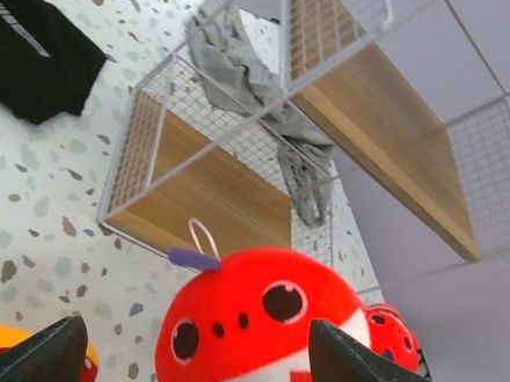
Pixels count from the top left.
How far away from the fingertips is the red fish-like toy at <232, 346>? Give it in centimetres. -> 7.8 cm.
